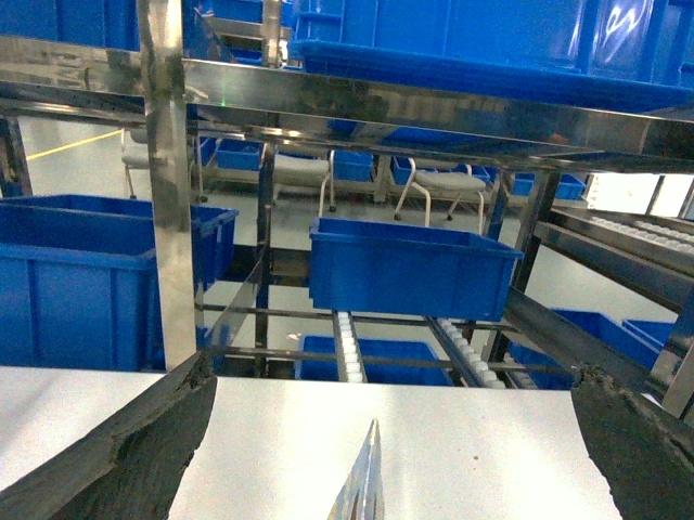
[request] How far back from the lens is pixel (414, 49)? Tell me briefly.
[reply] Maybe 39.0 centimetres.
[request] Report the depth value at the table @ (488, 444). Tell me briefly.
[reply] Somewhere near 47.5 centimetres.
[request] From the viewpoint of this shot, is pixel (409, 441) under 20 centimetres away?
[reply] Nope
[request] pixel (313, 494) vs pixel (74, 322), which is further away
Answer in a sentence.
[reply] Pixel (74, 322) is further away.
